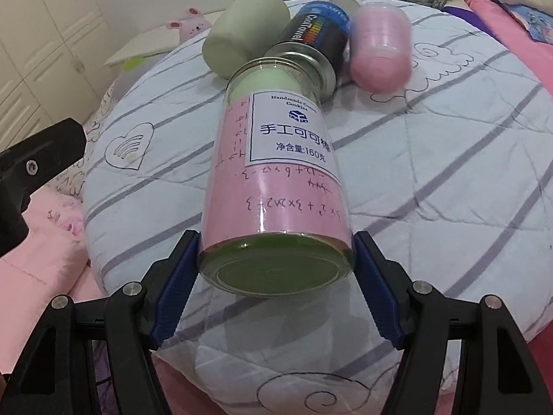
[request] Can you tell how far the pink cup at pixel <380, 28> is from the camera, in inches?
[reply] 7.5
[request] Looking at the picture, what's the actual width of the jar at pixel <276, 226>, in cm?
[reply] 5.4
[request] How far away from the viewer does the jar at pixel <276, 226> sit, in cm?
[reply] 8.6
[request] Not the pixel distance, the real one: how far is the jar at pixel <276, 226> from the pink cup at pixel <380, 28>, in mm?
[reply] 190
